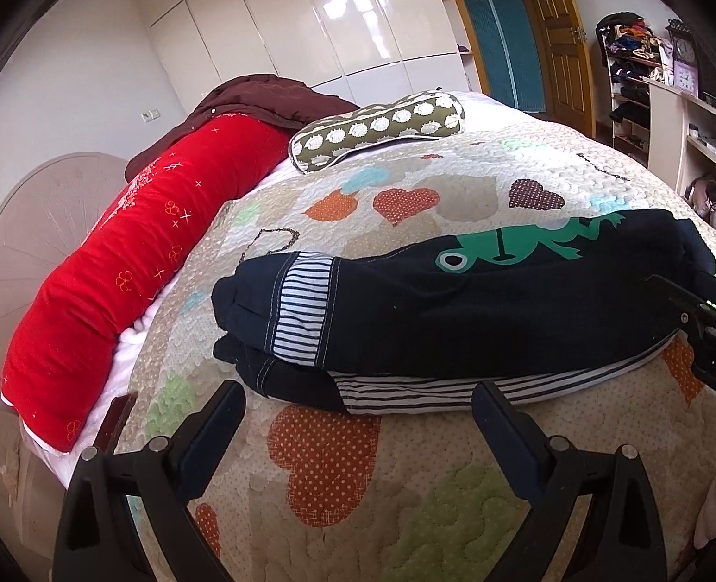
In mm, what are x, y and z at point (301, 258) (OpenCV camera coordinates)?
(-52, -30, 257)

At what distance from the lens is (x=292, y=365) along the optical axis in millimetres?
213

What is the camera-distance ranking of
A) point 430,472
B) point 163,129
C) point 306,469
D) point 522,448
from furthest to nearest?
point 163,129 > point 306,469 > point 430,472 > point 522,448

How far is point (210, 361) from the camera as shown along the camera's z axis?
266 mm

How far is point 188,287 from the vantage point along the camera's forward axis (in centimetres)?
41.3

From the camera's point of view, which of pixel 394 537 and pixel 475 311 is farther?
pixel 475 311

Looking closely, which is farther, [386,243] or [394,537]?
[386,243]

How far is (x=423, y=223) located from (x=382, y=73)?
6.181 feet

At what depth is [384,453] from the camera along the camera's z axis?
153 mm

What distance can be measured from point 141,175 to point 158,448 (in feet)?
2.281

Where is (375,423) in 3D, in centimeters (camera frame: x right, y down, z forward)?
(1.1, 8.6, 17.2)

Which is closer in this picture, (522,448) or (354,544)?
(522,448)

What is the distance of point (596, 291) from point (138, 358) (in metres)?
0.544

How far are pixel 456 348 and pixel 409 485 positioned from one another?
91 millimetres

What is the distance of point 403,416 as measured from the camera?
169mm

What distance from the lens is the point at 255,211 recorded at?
537mm

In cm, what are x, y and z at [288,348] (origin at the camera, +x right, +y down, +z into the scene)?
(-5.5, 4.5, 21.7)

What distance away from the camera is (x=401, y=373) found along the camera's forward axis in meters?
0.183

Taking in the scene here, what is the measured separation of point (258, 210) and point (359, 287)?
1.343 feet

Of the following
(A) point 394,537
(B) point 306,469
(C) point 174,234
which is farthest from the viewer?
(C) point 174,234

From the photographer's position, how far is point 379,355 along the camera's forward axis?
7.52 inches

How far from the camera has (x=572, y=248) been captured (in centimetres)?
19.9

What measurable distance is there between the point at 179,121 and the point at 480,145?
7.582ft
